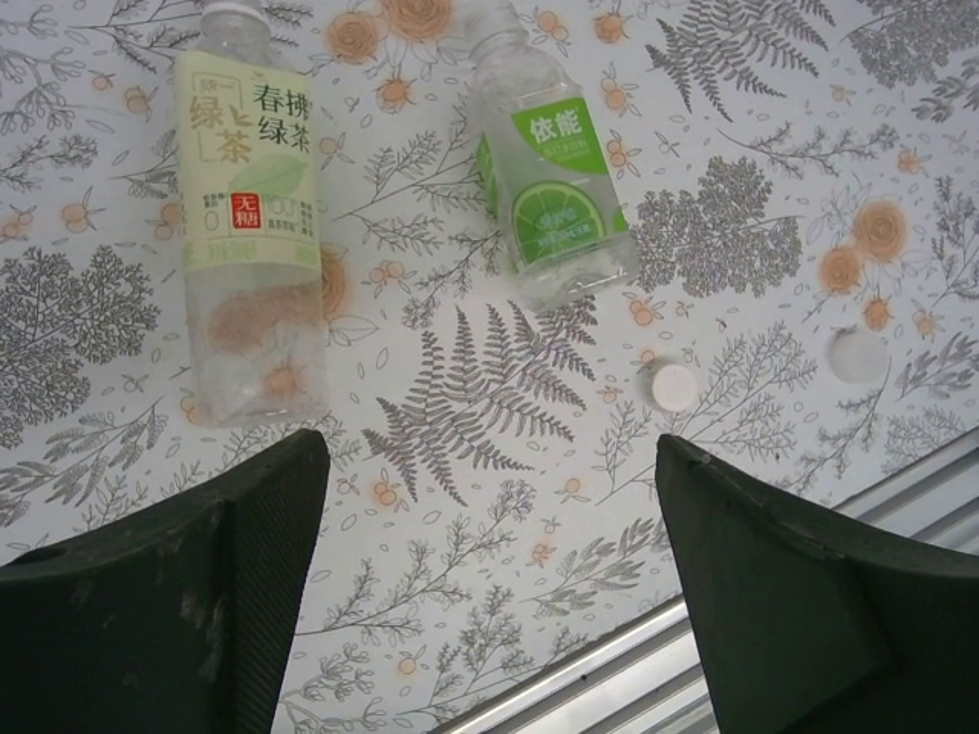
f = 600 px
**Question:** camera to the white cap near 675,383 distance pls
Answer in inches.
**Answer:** ~13.8 in

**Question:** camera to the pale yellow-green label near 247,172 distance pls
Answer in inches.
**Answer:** ~10.6 in

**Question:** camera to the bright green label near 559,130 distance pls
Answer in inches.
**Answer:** ~11.6 in

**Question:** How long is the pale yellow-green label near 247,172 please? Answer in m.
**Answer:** ~0.095 m

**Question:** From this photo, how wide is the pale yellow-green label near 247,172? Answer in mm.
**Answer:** ~59 mm

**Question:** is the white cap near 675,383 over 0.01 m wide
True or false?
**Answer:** True

